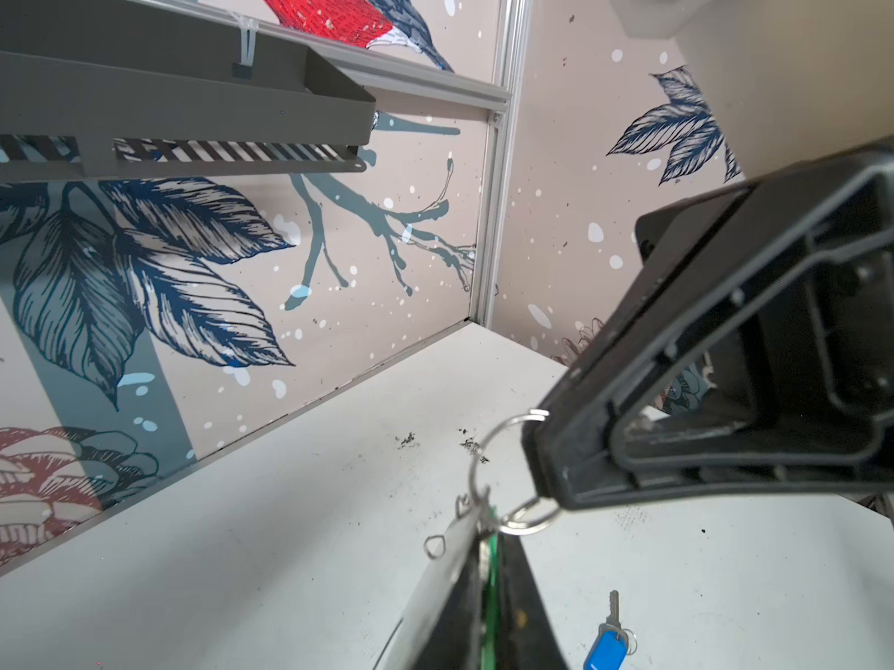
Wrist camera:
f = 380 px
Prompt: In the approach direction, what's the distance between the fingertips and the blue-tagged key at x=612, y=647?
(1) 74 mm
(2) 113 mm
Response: 2

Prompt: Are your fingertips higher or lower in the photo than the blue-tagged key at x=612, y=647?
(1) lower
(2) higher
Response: 2

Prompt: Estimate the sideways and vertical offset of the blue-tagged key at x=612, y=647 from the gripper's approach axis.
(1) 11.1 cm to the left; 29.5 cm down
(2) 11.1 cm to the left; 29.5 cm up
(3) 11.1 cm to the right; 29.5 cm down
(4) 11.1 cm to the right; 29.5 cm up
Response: 3

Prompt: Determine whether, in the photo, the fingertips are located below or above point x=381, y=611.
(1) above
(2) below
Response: 1

